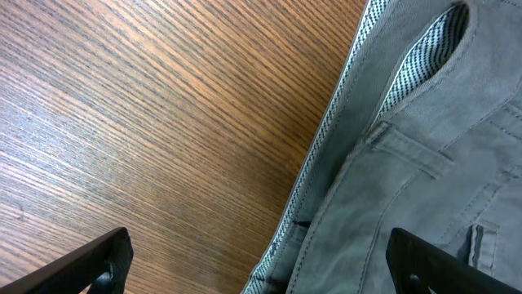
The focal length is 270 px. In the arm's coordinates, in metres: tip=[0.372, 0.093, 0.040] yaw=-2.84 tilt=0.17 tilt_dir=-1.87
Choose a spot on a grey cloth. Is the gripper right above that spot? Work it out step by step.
Grey cloth: pixel (413, 168)
Spot straight below the gripper: (250, 179)
Gap right in the image ~ 0.095 m
Gap up in the image ~ 0.003 m
Image right, in the arm's axes = (cos(yaw), sin(yaw)) = (cos(-2.84), sin(-2.84)) = (-0.955, -0.297)
Image up, in the arm's axes = (-sin(yaw), cos(yaw)) = (0.297, -0.955)
Move = gap right * image right + gap up * image up = 0.095 * (-0.955, -0.297) + 0.003 * (0.297, -0.955) = (-0.090, -0.031) m
Target = tip + move = (0.372, 0.093) + (-0.090, -0.031) = (0.282, 0.062) m
Length of the move = sqrt((-0.090)**2 + (-0.031)**2) = 0.095 m
Lined up (within 0.02 m)? 0.095 >= 0.02, so no
